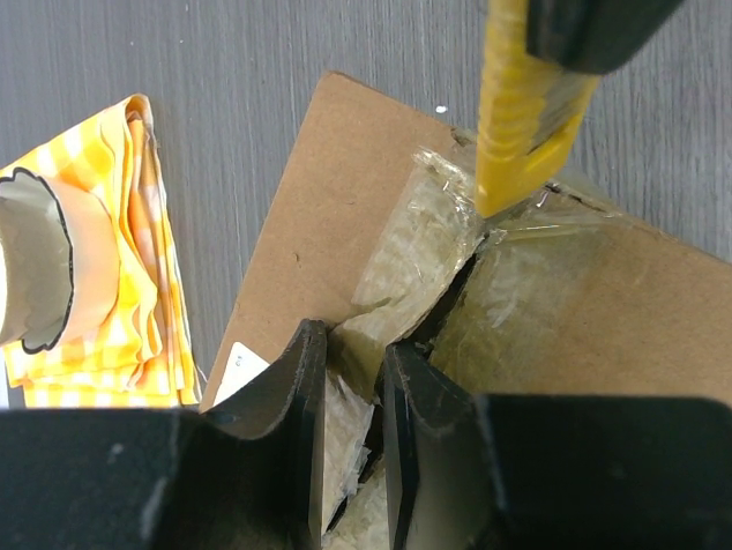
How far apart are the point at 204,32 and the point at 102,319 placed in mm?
229

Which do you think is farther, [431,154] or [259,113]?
[259,113]

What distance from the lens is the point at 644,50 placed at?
0.175m

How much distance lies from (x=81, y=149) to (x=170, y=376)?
0.188 meters

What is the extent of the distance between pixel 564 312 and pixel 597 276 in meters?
0.011

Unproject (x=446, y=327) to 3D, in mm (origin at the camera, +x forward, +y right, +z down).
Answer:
(124, 22, 14)

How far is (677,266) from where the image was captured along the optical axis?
3.63 inches

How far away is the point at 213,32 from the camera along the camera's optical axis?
0.965 ft

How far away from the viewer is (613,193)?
7.28 inches

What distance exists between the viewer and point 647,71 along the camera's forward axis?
176 mm

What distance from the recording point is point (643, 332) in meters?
0.096

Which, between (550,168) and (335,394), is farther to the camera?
(335,394)

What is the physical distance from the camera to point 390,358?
0.375ft

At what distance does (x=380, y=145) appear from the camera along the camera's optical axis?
131 millimetres

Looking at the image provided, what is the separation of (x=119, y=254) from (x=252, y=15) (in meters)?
0.196

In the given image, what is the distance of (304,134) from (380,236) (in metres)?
0.044

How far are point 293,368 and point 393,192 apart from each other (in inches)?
2.29

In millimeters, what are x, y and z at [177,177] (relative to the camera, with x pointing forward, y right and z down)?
(322, -135, -70)

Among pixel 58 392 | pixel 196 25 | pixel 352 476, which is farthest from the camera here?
pixel 58 392

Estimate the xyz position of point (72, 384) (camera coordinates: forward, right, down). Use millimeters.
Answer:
(396, -260, 96)

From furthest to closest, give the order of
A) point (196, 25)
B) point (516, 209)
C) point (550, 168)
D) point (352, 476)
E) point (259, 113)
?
point (196, 25)
point (259, 113)
point (352, 476)
point (516, 209)
point (550, 168)

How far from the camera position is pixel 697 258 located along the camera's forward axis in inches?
3.56

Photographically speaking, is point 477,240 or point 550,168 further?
point 477,240
